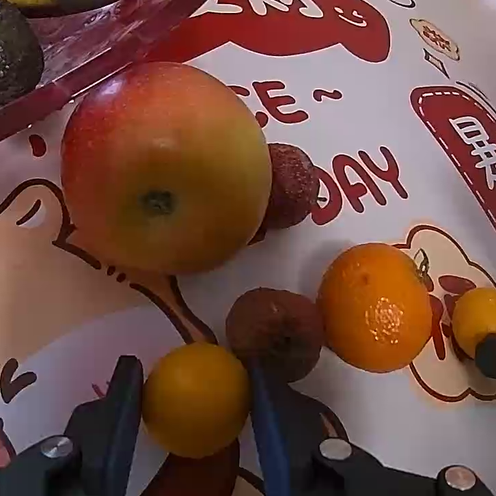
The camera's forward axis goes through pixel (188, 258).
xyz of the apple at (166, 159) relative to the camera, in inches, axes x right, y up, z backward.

(-0.2, 1.1, -4.4)

